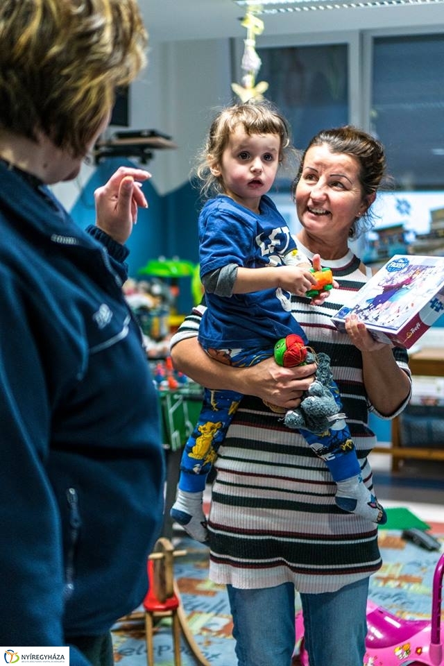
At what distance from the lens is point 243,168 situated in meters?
1.80

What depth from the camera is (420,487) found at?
500 cm

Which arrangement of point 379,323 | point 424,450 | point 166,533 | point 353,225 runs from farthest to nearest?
point 424,450 > point 166,533 > point 353,225 > point 379,323

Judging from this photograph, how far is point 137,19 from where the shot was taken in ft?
2.96

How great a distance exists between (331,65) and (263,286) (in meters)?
4.85

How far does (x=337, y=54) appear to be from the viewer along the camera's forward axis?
6004mm

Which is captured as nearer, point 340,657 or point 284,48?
point 340,657

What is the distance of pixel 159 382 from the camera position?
3529mm

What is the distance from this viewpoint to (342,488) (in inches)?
62.6

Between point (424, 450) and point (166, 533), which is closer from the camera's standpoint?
point (166, 533)

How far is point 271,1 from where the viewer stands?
362 centimetres

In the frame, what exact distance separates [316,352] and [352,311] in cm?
13

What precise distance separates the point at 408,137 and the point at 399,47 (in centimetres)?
61

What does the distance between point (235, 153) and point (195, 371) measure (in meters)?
0.49

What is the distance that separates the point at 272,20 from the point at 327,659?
3.22 metres

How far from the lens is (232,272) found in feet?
5.41

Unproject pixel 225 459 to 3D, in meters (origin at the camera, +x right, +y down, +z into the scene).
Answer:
(0.01, 0.26, 1.67)

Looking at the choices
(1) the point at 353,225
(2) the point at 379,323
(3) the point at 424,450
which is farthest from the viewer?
(3) the point at 424,450

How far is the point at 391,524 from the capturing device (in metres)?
4.22

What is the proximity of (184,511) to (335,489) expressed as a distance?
37 centimetres

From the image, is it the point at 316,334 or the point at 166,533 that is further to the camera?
the point at 166,533

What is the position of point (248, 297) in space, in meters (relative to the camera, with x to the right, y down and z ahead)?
(0.05, -0.07, 1.71)

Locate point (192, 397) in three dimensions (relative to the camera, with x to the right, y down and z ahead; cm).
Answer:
(-12, 26, 340)
